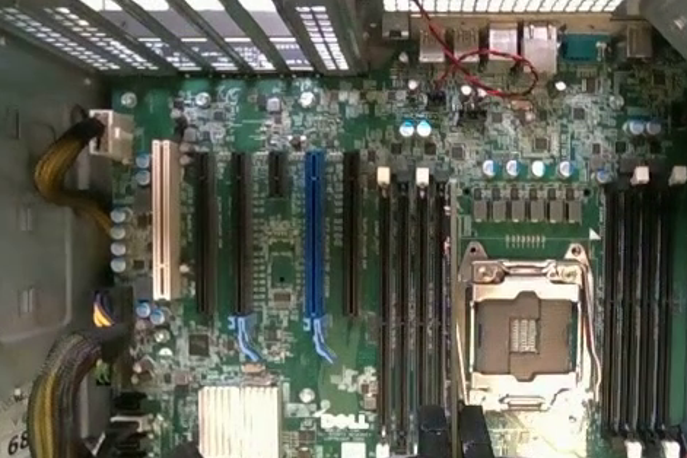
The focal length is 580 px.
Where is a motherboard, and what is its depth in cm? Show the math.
Pixel: (344, 254)
Edges: (135, 306), (684, 268)
Apparent size = √((684 − 135)² + (306 − 268)²) = 550 px
Real size ≈ 30.5 cm
Depth = focal length × real size ÷ apparent size = 580 × 30.5 ÷ 550 = 32.2 cm
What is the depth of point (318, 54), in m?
0.28
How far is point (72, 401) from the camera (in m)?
0.25
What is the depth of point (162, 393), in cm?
32.7
